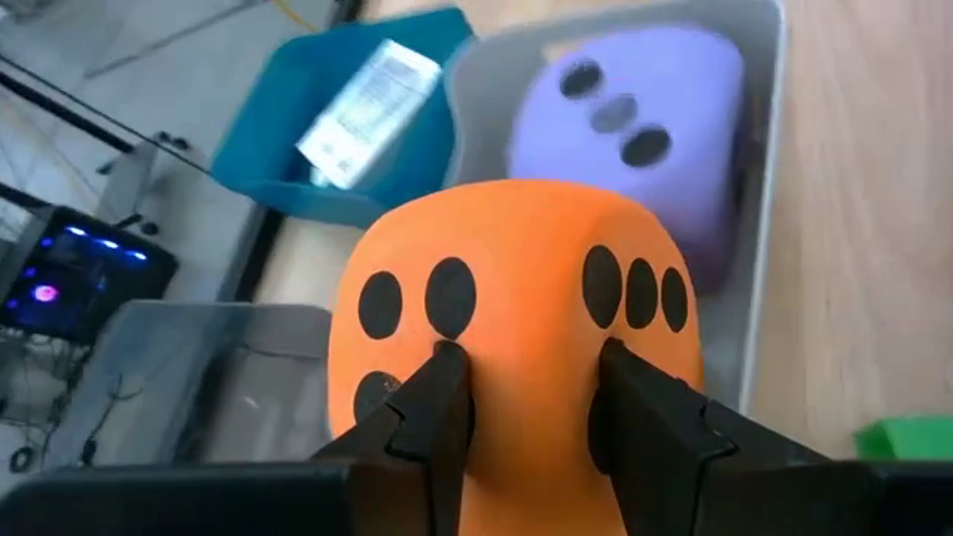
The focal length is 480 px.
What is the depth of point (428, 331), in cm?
10.1
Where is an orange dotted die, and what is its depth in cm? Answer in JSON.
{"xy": [524, 268], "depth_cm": 9.0}
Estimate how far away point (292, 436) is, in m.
0.298
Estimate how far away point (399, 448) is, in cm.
6.1
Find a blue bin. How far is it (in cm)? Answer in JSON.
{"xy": [259, 166], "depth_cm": 36.1}
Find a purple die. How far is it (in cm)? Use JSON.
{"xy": [627, 119], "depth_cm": 16.5}
